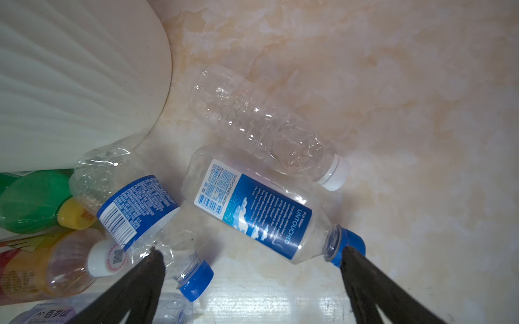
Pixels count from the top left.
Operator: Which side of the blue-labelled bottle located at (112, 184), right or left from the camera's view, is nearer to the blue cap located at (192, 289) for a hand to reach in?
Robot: right
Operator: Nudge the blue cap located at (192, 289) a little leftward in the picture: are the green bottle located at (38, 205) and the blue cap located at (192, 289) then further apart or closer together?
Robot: closer together
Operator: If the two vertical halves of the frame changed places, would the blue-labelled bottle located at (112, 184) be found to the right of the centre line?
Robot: yes
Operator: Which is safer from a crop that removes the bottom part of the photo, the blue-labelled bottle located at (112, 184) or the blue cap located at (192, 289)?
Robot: the blue-labelled bottle
